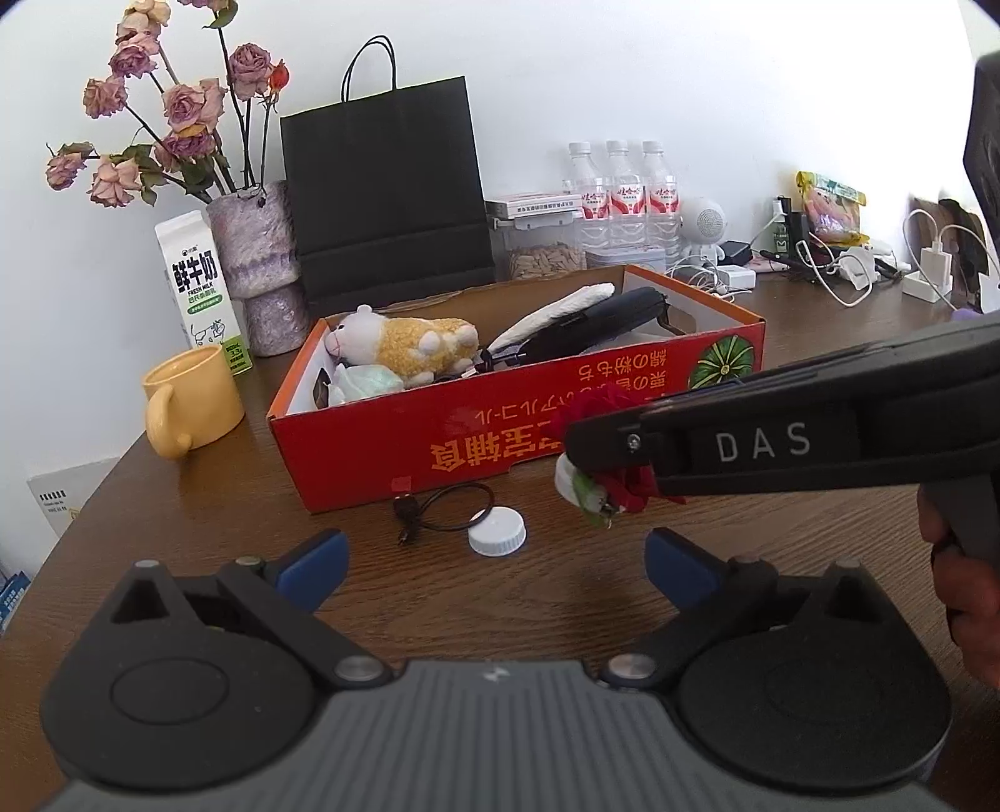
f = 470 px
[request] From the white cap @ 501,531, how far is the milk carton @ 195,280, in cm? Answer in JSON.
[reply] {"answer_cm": 51.5}
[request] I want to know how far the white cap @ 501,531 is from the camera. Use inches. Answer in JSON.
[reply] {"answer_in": 9.2}
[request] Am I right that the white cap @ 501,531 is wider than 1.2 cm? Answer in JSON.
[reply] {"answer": true}
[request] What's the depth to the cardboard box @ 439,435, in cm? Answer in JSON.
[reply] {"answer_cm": 26.5}
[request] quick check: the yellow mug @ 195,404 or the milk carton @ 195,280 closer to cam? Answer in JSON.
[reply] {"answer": "yellow mug"}
